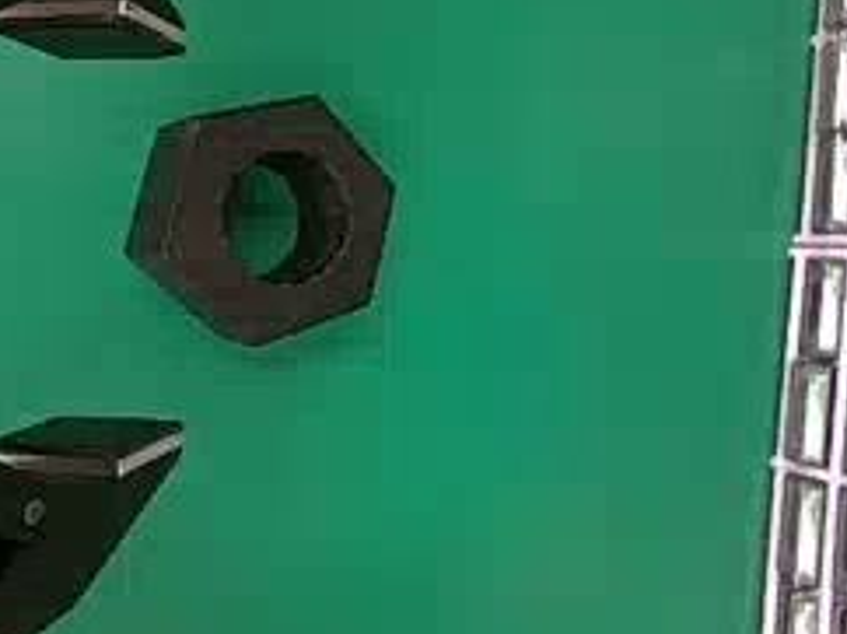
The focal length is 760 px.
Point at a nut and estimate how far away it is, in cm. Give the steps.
Pixel: (197, 225)
Edge pixels: (134, 220), (386, 220)
Span in pixels = 386 - 134 = 252 px
True span ~ 9.2 cm
Depth = focal length * true span / span in pixels = 760 * 9.2 / 252 = 27.7 cm
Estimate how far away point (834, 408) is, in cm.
53.6
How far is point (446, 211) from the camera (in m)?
0.385
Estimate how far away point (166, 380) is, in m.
0.302
